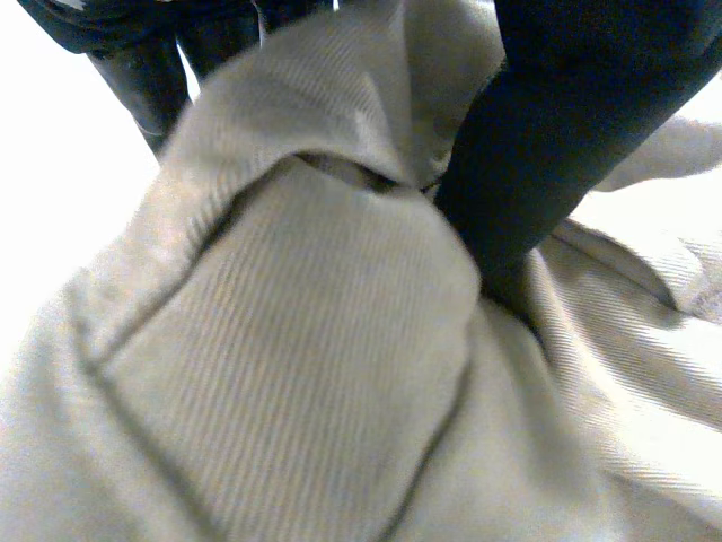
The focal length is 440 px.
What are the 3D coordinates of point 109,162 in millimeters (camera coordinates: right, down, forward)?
(-384, -172, 669)

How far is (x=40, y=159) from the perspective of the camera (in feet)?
1.93

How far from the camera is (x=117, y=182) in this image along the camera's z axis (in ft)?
2.20

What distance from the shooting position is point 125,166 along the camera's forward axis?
68.8 cm

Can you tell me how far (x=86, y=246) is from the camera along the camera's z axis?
1.987ft

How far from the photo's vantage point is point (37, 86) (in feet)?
2.00

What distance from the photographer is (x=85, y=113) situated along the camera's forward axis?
656mm

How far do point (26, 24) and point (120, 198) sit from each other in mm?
265

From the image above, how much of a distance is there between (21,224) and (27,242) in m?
0.02

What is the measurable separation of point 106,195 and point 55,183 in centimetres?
6.7

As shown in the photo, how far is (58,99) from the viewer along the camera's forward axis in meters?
0.63

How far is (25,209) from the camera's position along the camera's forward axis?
0.56 meters

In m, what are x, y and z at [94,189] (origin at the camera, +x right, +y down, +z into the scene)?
(-0.388, -0.124, 0.637)

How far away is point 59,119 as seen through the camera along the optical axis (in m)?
0.62

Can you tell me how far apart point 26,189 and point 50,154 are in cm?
6.5

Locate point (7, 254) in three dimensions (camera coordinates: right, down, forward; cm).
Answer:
(-42.8, -2.4, 52.9)
